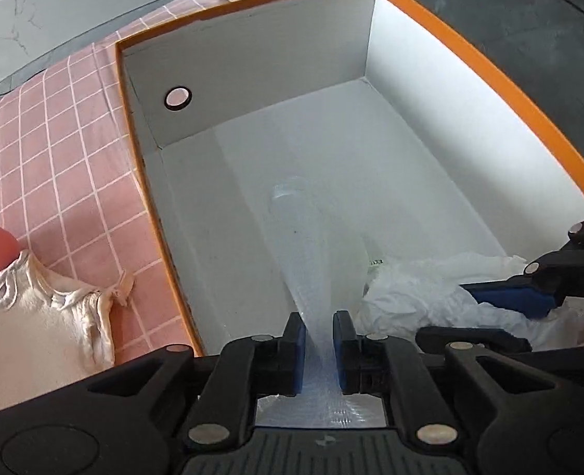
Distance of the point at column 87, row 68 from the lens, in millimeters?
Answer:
approximately 371 millimeters
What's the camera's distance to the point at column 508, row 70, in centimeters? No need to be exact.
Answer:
approximately 94 centimeters
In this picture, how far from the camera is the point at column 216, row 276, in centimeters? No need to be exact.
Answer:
approximately 25 centimeters
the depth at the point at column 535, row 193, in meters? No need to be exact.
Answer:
approximately 0.21 meters
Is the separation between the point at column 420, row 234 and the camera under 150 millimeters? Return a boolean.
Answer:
false
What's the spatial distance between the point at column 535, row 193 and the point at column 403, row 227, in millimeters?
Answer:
approximately 95 millimeters
